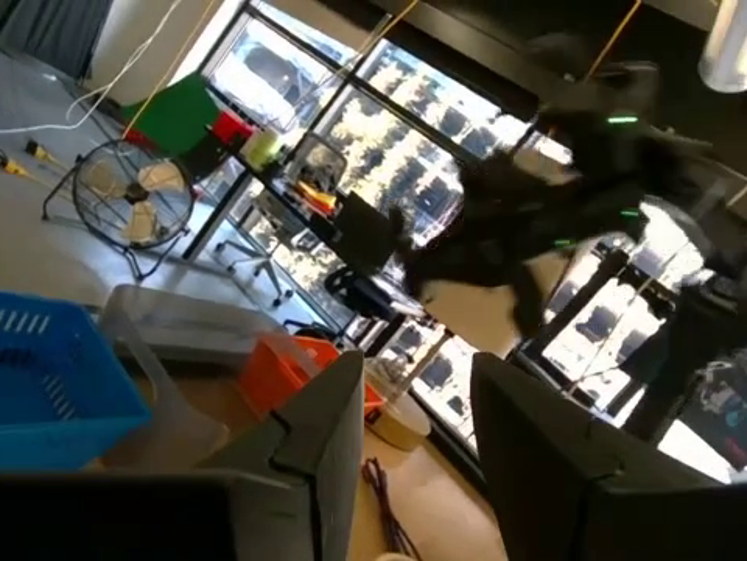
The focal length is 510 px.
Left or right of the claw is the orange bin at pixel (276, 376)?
Left
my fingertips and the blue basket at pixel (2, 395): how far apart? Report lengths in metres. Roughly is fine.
0.32 m
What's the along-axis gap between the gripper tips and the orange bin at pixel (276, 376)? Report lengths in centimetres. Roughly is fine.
35 cm
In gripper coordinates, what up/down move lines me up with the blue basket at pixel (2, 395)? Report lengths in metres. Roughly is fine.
Down: 0.12 m
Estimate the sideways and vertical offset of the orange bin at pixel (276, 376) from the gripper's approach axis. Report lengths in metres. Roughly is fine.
Left: 0.10 m, then down: 0.20 m
